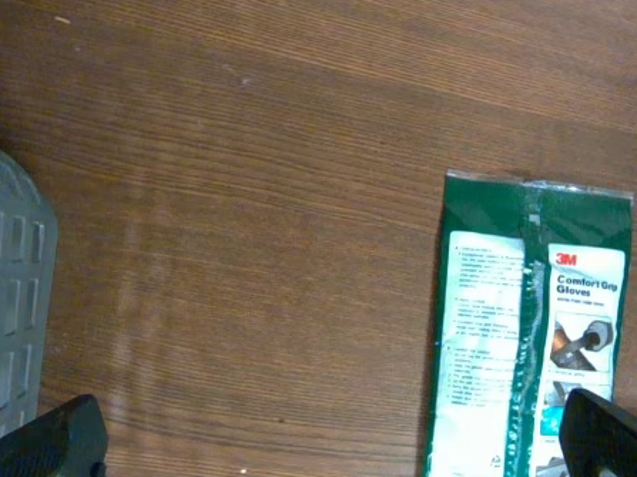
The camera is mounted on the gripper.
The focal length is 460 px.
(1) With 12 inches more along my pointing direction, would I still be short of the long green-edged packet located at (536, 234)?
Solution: No.
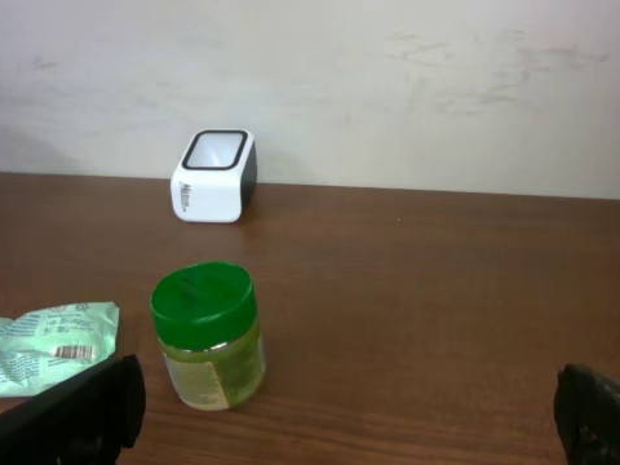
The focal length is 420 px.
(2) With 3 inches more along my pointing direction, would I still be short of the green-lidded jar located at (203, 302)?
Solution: Yes.
